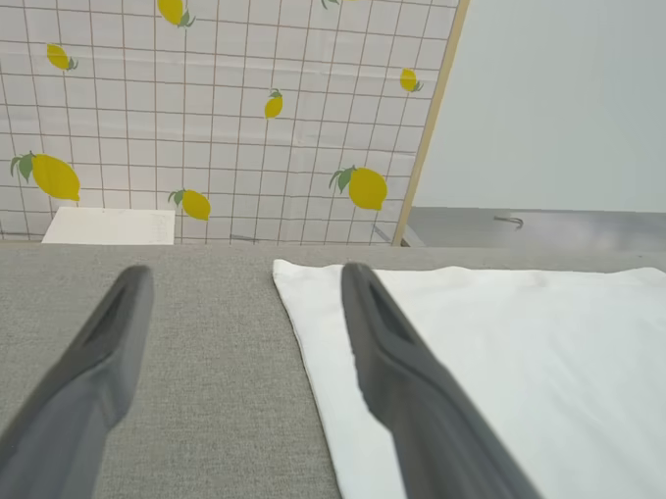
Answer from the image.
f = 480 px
What's the distance from my viewpoint to the white wall located at (658, 59)? Reply in plain English.
About 112.2 cm from the camera.

Is the distance from the camera to the point at (41, 311) greater than the distance to the point at (250, 102)?
no

Kindly provide the distance between the point at (250, 102) and the white wall located at (658, 59). Reply in plain English.
That's roughly 88.0 cm.

